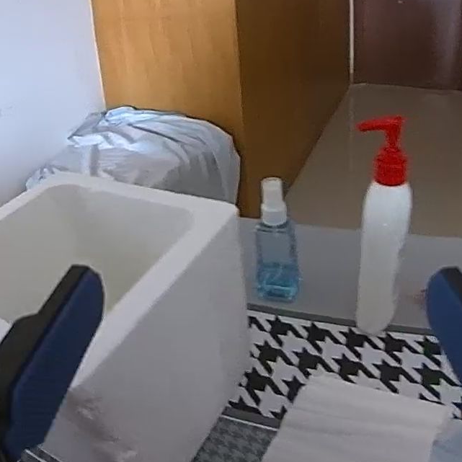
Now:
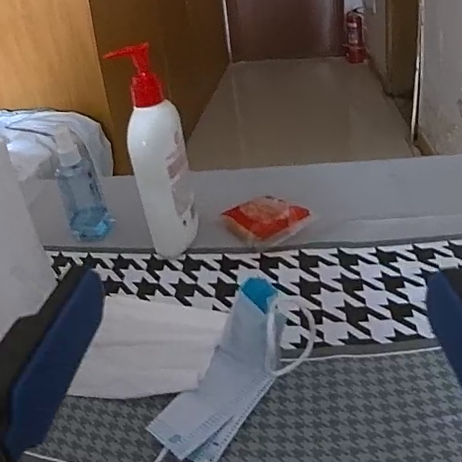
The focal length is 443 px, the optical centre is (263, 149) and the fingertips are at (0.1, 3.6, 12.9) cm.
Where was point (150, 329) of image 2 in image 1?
[366, 417]
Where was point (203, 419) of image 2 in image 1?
out of view
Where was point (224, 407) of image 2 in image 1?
out of view
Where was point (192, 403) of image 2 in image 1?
out of view
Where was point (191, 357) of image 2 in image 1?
[409, 452]
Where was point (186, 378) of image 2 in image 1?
out of view
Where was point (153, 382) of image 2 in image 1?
out of view
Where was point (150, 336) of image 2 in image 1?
[365, 425]
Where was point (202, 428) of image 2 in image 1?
out of view
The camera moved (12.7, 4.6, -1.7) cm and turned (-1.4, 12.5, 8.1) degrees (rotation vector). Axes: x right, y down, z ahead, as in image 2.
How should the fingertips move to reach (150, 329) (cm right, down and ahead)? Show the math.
Match in image 1: (366, 417)
Lens distortion: too large to triangulate
Estimated depth ≈ 32.0 cm
Right of the camera ≈ -8.9 cm
Down from the camera ≈ 14.1 cm
From the fingertips = (right, down, depth) - fingertips = (-8.9, 14.1, 32.0) - (0.1, 3.6, 12.9) = (-9.0, 10.5, 19.1) cm
Between the fingers? no
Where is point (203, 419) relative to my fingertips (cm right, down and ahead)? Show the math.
Match in image 1: out of view, so can't triangulate
Estimated depth ≈ 24.2 cm
Right of the camera ≈ -3.8 cm
Down from the camera ≈ 17.2 cm
From the fingertips = (right, down, depth) - fingertips = (-3.8, 17.2, 24.2) - (0.1, 3.6, 12.9) = (-3.9, 13.6, 11.3) cm
Between the fingers? no
